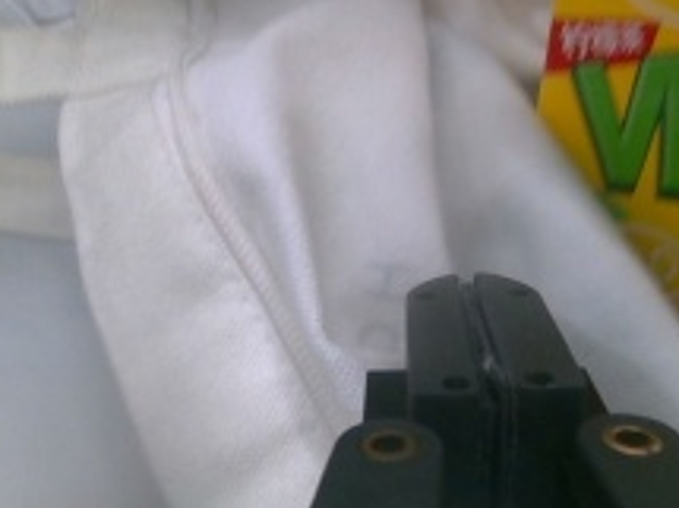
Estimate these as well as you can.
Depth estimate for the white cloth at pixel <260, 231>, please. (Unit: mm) 164 millimetres
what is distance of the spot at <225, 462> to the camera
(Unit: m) 0.120 metres
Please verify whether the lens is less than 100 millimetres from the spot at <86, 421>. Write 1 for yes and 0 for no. 0
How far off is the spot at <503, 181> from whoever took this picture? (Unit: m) 0.145 metres
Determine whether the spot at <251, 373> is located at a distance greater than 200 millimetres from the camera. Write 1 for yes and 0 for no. 0
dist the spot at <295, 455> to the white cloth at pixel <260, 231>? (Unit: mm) 63 millimetres
